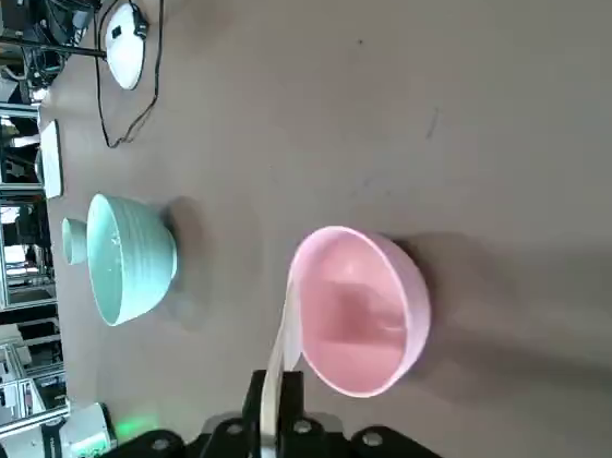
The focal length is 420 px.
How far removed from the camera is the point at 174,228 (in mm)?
657

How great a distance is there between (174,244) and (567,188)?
54.0 cm

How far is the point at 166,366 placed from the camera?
73.4cm

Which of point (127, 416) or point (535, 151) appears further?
point (127, 416)

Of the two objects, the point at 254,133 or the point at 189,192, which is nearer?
the point at 254,133

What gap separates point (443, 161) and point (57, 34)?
1266 millimetres

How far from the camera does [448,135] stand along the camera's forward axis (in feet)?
0.931

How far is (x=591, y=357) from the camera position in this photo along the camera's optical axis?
0.225 meters

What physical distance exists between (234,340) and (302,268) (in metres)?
0.248

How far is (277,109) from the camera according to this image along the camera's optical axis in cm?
42.9

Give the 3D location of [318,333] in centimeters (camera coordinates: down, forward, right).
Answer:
(8.3, 33.4, 1.0)

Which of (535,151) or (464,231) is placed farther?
(464,231)

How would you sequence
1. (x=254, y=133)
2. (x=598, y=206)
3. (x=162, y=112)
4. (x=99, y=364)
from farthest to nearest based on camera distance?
1. (x=99, y=364)
2. (x=162, y=112)
3. (x=254, y=133)
4. (x=598, y=206)

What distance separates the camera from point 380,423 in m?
0.347

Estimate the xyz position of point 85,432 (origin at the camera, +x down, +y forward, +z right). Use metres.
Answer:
(0.512, 1.037, -0.554)

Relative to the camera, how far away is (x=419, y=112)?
30.0 centimetres

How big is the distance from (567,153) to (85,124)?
1094 mm

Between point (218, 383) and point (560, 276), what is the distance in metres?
0.470

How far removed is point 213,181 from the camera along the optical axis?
1.794ft

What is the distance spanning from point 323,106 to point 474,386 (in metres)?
0.255

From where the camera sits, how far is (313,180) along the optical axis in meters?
0.392

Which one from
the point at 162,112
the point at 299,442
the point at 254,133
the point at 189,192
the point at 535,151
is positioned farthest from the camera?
the point at 162,112

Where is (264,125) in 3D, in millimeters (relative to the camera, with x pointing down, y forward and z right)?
(-108, 448, -44)
